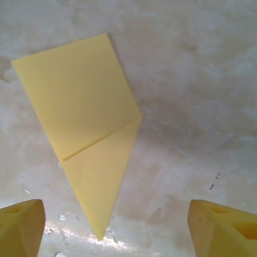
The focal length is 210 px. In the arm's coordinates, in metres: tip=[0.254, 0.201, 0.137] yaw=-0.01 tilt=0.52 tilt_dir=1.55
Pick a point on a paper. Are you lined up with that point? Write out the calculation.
Paper: pixel (84, 128)
Going straight down, the gripper lands at: (115, 172)
Gap right in the picture ≈ -0.031 m
Gap up in the picture ≈ 0.047 m
Picture right, in the arm's axes = (cos(yaw), sin(yaw)) = (cos(-0.01), sin(-0.01)) = (1.000, -0.010)
Picture up, in the arm's axes = (-sin(yaw), cos(yaw)) = (0.010, 1.000)
Move = gap right × picture right + gap up × picture up = -0.031 × (1.000, -0.010) + 0.047 × (0.010, 1.000) = (-0.031, 0.047) m
Target = tip + move = (0.254, 0.201) + (-0.031, 0.047) = (0.223, 0.248) m
Distance to move = √((-0.031)² + 0.047²) = 0.056 m
Lined up (within 0.02 m)? 0.056 ≥ 0.02, so no
